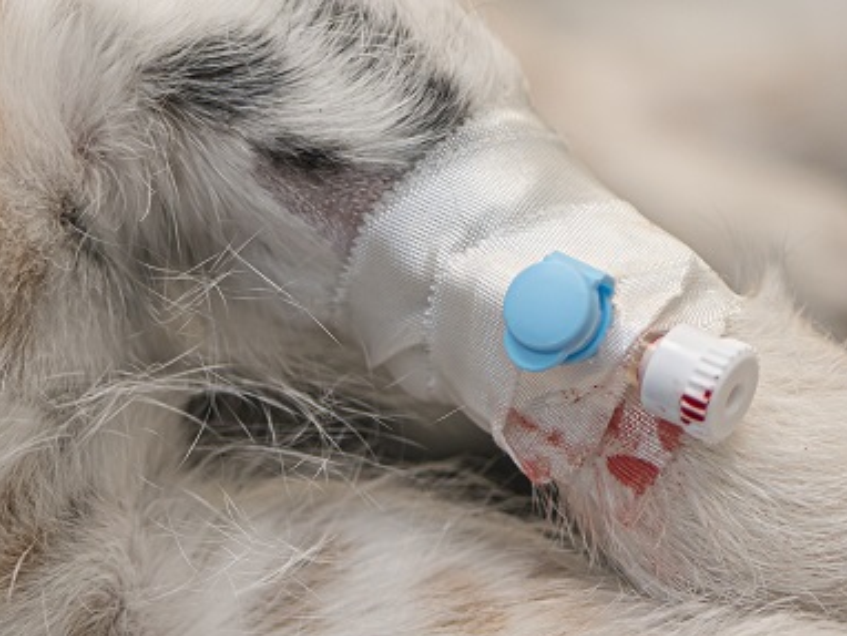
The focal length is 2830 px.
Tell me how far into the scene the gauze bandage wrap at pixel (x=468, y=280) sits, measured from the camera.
26.3 centimetres.
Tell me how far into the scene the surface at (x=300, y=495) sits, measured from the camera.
28.7 centimetres.
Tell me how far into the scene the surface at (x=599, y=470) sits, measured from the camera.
26.4 centimetres.
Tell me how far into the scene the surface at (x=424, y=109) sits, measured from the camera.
27.3 centimetres.
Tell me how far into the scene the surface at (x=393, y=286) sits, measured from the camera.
27.0 centimetres.
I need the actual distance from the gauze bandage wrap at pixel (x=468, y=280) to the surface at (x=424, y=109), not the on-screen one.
2.0 centimetres.
